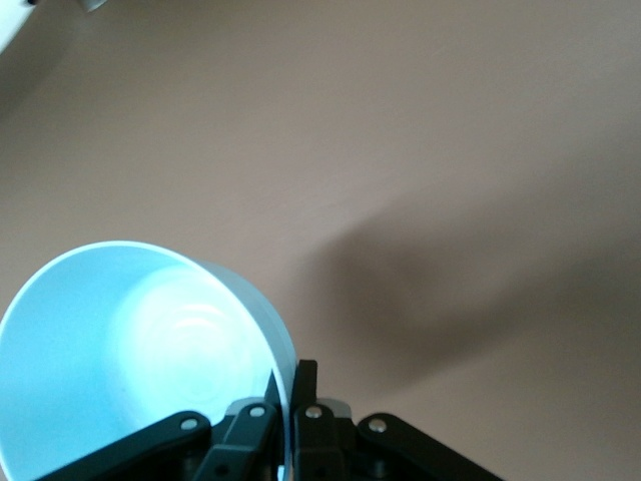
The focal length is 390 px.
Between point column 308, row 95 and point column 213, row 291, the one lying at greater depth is point column 308, row 95.
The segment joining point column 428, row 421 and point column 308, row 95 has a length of 26.2 cm.
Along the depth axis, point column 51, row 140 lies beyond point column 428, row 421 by 8.2 cm.
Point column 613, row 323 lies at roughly 25.0 cm from the camera.
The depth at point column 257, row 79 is 30.7 cm.
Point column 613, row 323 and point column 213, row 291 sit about 25.2 cm from each other.
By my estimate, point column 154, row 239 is 34.5 cm from the camera.
